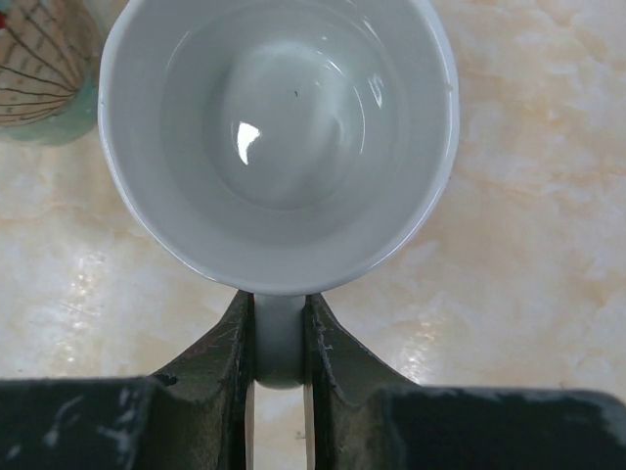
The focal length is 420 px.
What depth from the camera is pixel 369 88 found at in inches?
5.07

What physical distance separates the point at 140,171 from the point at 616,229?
0.684 feet

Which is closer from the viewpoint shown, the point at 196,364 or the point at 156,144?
the point at 196,364

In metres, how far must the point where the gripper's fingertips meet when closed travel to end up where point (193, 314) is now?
0.071

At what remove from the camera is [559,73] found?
0.199m

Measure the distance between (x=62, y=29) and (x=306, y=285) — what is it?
0.410 feet

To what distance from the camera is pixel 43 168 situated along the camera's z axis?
0.644 feet

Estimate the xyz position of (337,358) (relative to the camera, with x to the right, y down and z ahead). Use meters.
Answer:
(0.005, 0.025, 0.085)

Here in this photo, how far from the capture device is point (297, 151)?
13.5 centimetres

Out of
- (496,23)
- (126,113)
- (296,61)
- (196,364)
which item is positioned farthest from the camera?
(496,23)

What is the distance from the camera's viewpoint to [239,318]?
110 millimetres

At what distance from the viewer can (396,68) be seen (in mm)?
119

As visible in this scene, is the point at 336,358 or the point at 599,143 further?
the point at 599,143

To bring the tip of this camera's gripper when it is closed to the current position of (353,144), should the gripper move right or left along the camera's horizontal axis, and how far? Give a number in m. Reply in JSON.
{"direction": "right", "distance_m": 0.023}

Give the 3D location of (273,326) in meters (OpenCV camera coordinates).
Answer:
(-0.011, 0.026, 0.118)

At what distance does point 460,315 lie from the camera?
0.201m

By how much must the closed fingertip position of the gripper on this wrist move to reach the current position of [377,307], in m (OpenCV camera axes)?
(0.040, 0.013, 0.052)

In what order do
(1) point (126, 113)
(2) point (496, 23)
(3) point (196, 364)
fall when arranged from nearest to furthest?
1. (3) point (196, 364)
2. (1) point (126, 113)
3. (2) point (496, 23)

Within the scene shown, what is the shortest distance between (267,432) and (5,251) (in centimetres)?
15.4

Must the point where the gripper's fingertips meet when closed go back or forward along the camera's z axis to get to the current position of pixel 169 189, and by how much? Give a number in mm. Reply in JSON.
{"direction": "back", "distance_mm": 33}

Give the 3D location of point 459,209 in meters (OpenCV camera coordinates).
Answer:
(0.068, -0.012, 0.200)

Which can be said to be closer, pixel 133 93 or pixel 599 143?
pixel 133 93

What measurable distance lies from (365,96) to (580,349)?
16.3 cm

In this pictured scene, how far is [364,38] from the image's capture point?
121mm

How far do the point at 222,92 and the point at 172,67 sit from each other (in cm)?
1.8

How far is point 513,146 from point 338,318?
0.114 meters

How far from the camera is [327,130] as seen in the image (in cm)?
13.5
